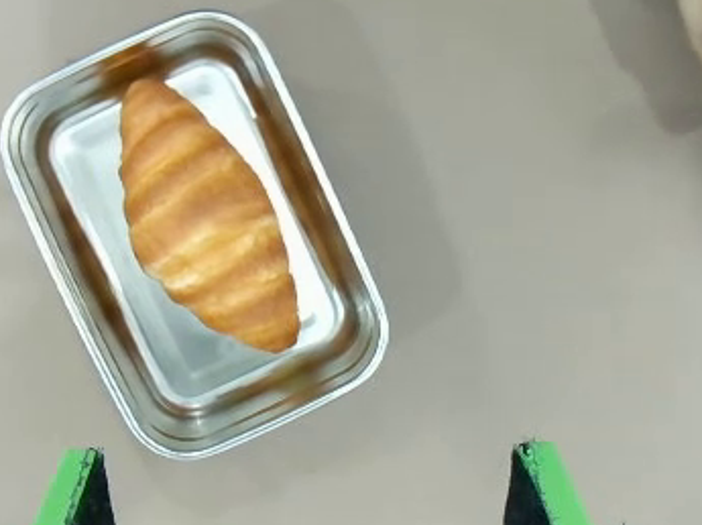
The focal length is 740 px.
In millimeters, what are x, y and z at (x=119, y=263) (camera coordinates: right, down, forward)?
(-117, 1, 359)

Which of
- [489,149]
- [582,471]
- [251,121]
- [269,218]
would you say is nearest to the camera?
[269,218]

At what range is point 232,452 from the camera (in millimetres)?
382

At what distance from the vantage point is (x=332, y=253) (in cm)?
37.5

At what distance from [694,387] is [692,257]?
8.3 centimetres

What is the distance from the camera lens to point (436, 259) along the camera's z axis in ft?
1.285

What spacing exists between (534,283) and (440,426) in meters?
0.094

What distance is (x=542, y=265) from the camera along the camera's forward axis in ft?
1.325

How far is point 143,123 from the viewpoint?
12.96 inches

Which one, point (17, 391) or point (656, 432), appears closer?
point (17, 391)

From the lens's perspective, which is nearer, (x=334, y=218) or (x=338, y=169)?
(x=334, y=218)

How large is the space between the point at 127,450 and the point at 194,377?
55 mm

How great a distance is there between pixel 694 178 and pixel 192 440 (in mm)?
330

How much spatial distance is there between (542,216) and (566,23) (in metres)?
0.111

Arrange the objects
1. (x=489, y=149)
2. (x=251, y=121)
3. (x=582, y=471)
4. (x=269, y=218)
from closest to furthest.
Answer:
(x=269, y=218)
(x=251, y=121)
(x=489, y=149)
(x=582, y=471)

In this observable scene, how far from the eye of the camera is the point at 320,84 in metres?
0.372

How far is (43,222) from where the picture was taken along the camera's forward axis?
13.61 inches

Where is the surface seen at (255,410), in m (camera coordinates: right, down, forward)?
(-0.048, 0.075, 0.366)

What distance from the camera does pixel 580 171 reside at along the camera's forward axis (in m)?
0.404

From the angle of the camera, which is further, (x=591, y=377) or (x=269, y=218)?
(x=591, y=377)

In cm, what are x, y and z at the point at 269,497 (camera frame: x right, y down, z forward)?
(-4.3, 12.8, 38.7)

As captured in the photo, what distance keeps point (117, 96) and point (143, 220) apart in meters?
0.073

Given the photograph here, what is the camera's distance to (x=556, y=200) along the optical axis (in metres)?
0.402
